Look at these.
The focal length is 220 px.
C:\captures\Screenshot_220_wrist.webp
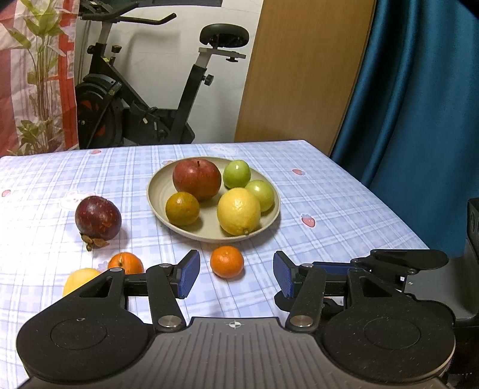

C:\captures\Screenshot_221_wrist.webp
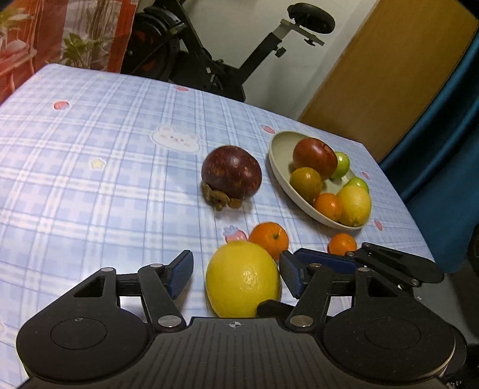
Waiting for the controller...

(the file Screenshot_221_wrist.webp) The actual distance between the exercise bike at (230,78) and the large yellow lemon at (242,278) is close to 40.1 inches.
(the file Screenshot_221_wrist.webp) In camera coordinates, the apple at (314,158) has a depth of 11.0 inches.
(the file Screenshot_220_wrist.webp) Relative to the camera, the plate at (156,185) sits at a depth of 12.7 inches.
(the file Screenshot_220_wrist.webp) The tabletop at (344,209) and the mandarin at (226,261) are 10.7 inches apart.
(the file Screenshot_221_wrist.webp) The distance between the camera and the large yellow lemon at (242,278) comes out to 5.0 inches.
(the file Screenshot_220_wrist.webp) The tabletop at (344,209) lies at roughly 15.3 inches from the camera.
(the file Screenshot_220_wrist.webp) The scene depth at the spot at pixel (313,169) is 19.6 inches.
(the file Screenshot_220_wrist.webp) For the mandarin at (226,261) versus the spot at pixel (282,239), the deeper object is the spot at pixel (282,239).
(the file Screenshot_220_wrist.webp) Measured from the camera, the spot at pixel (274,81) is 22.2 inches away.
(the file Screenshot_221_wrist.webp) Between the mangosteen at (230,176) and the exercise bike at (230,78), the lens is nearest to the mangosteen.
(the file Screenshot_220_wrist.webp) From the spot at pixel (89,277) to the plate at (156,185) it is 7.5 inches.
